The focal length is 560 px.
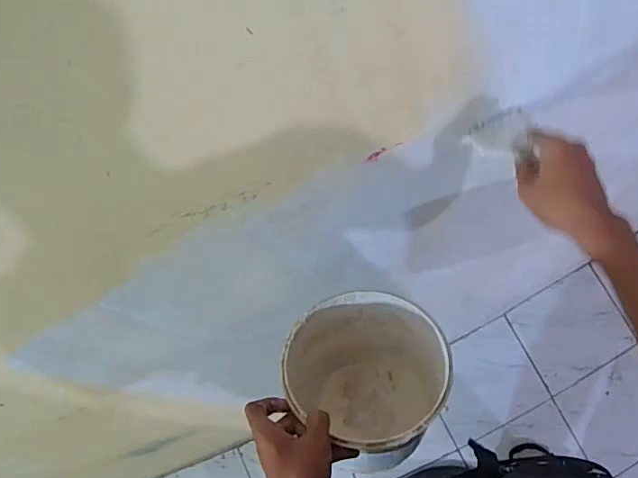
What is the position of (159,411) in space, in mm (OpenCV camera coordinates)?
(-343, 364, 1102)

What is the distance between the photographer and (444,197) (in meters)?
0.75

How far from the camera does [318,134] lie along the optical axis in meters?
0.53

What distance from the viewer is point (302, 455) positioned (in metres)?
0.49

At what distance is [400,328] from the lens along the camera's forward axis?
76.5cm

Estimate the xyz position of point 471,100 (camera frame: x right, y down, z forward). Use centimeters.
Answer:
(16.3, -14.9, 57.0)

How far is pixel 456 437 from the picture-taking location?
1443mm

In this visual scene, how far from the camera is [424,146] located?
0.62 metres

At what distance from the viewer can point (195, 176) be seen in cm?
50.2

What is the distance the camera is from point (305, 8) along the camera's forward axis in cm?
38.6

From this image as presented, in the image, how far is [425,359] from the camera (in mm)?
759

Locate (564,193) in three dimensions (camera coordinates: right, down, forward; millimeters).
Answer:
(218, -39, 458)
